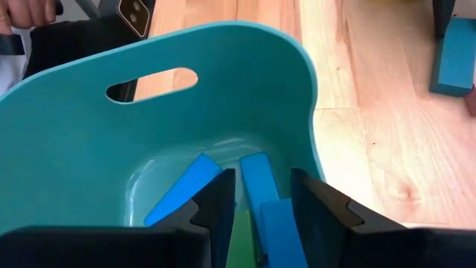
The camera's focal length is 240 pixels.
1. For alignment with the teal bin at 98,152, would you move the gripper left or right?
It's left for the teal bin at 98,152.
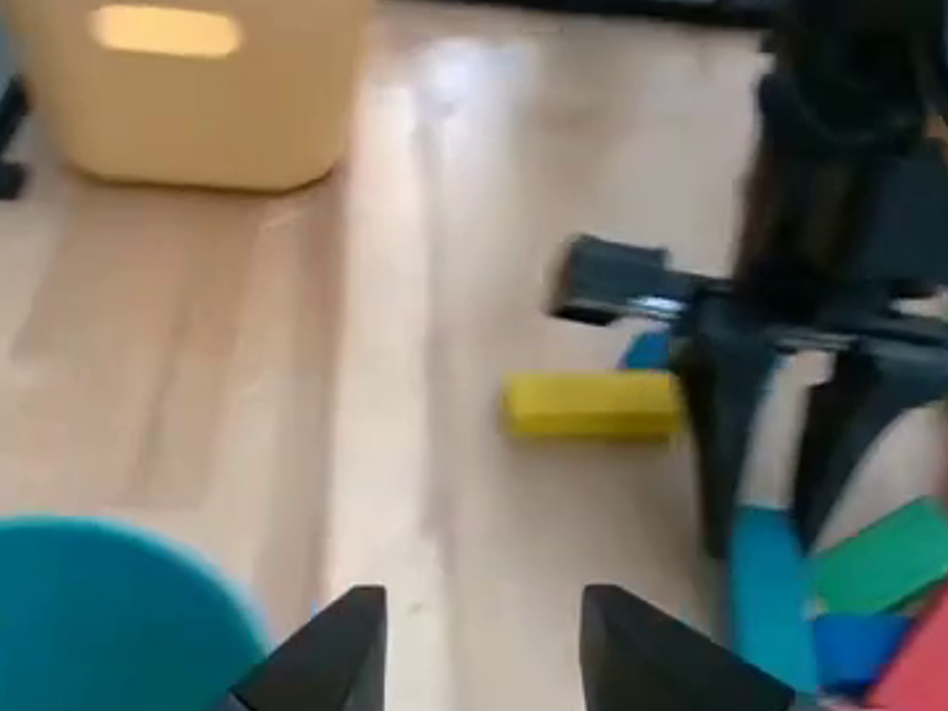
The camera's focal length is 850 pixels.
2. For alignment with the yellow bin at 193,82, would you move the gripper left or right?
It's left for the yellow bin at 193,82.
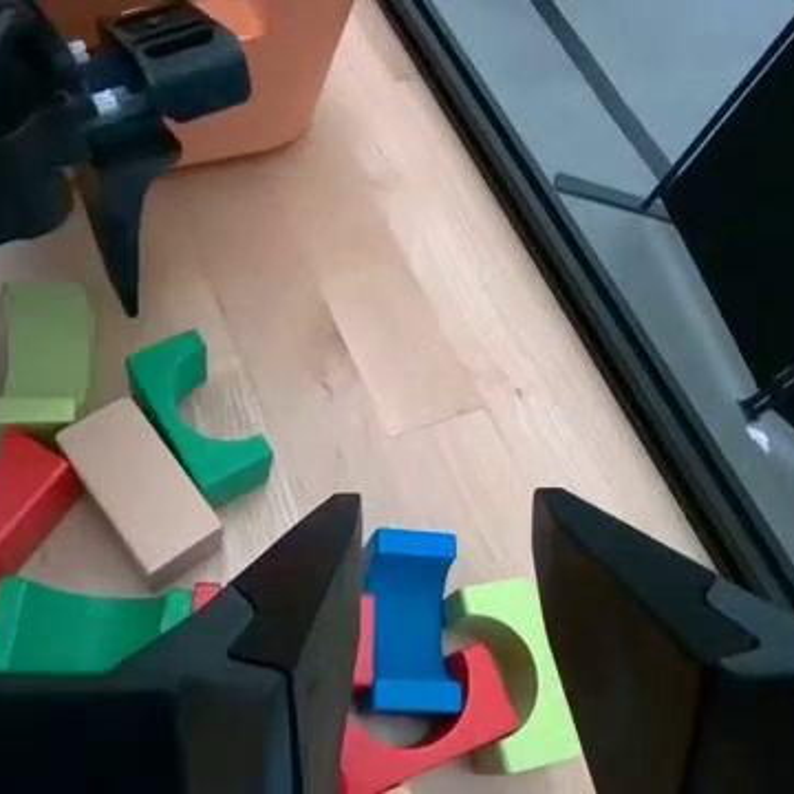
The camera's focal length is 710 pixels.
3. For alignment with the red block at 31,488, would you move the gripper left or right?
It's left for the red block at 31,488.
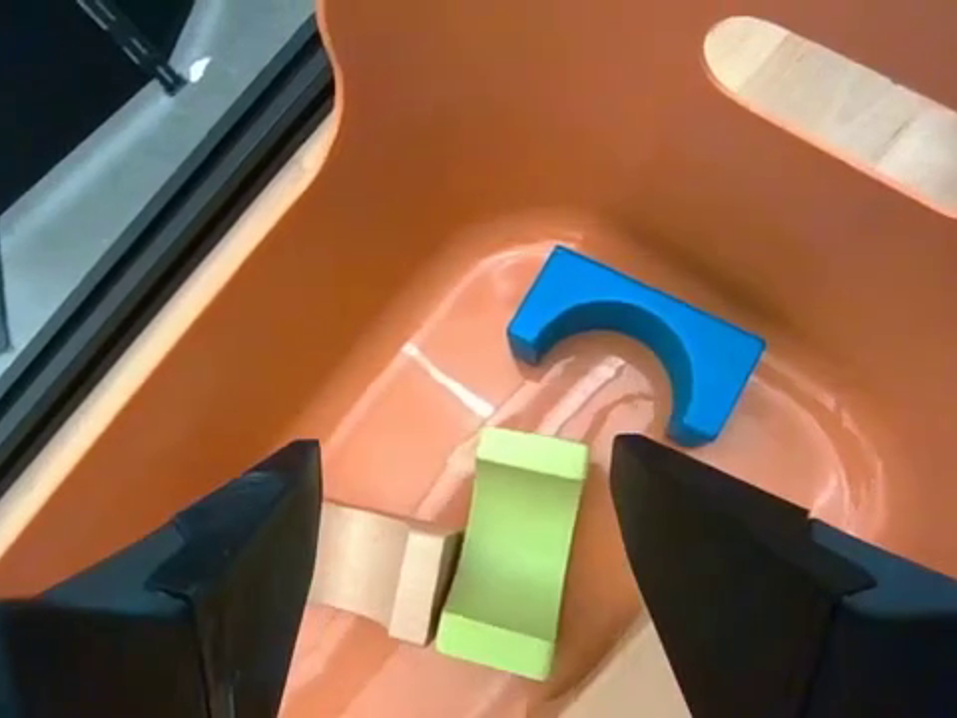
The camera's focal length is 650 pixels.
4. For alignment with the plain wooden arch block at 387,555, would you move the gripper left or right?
It's left for the plain wooden arch block at 387,555.
